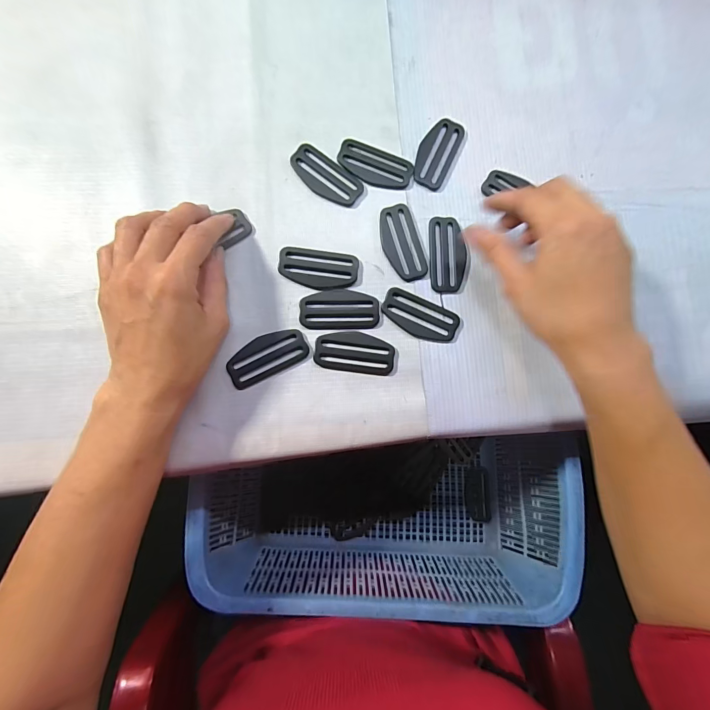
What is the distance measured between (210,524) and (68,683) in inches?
5.40

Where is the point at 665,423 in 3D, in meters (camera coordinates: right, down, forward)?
(0.179, 0.040, 0.214)

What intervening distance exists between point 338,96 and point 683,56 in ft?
1.01

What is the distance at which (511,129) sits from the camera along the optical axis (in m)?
0.31

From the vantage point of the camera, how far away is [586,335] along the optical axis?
208 mm

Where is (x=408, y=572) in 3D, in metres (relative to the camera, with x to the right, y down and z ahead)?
(0.055, 0.223, 0.382)

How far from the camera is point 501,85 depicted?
315 mm

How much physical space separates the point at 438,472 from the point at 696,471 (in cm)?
26.5

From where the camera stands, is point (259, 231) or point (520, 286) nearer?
point (520, 286)

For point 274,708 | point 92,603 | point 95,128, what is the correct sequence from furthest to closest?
1. point 95,128
2. point 92,603
3. point 274,708

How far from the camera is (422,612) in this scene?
324 millimetres

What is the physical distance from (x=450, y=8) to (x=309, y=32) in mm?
123

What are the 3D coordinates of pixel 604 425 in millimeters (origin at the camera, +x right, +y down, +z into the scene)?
(147, 41, 219)

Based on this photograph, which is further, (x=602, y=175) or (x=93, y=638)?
(x=602, y=175)

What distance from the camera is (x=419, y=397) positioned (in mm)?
280

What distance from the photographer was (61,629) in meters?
0.21

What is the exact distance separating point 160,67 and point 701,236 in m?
0.46

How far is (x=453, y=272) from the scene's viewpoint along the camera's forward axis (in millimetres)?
289

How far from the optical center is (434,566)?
0.40 m

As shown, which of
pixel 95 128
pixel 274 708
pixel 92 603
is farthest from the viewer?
pixel 95 128

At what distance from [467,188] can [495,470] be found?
321 millimetres

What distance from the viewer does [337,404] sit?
27.7cm

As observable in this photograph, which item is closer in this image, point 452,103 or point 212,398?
point 212,398
